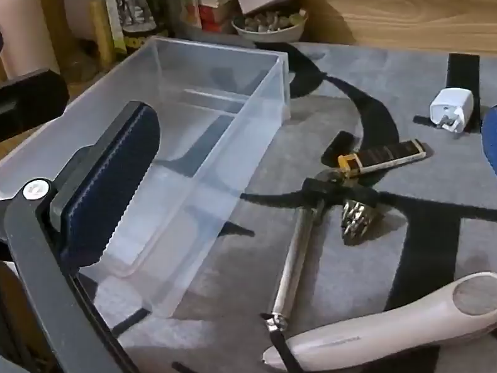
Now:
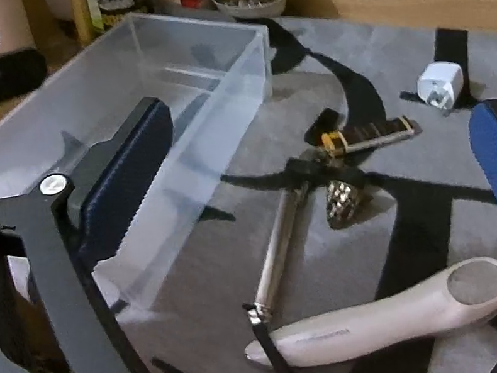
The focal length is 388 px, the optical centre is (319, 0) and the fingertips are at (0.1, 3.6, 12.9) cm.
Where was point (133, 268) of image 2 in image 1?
[155, 279]
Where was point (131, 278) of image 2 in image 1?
[153, 288]
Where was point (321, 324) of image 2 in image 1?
[333, 332]
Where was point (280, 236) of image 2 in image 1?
[296, 251]
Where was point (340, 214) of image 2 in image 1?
[354, 231]
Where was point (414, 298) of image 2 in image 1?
[421, 309]
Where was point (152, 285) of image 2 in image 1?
[173, 295]
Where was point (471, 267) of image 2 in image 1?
[475, 281]
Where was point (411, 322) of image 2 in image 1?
[418, 331]
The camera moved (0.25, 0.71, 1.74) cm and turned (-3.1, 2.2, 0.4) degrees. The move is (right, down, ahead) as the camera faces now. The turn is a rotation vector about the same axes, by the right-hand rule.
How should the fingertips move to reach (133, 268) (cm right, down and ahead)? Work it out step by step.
Match in image 1: (155, 279)
Lens distortion: too large to triangulate
Depth by eye ≈ 16.3 cm
Right of the camera ≈ -10.6 cm
Down from the camera ≈ 15.3 cm
Offset = (right, down, depth) - fingertips = (-10.6, 15.3, 16.3) - (0.1, 3.6, 12.9) = (-10.7, 11.7, 3.4) cm
Between the fingers? no
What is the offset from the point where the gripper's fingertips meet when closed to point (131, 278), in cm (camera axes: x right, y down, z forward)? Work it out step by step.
Match in image 1: (153, 288)
Lens distortion: too large to triangulate
Depth by eye ≈ 15.9 cm
Right of the camera ≈ -10.7 cm
Down from the camera ≈ 15.8 cm
Offset = (right, down, depth) - fingertips = (-10.7, 15.8, 15.9) - (0.1, 3.6, 12.9) = (-10.8, 12.2, 3.0) cm
Between the fingers? no
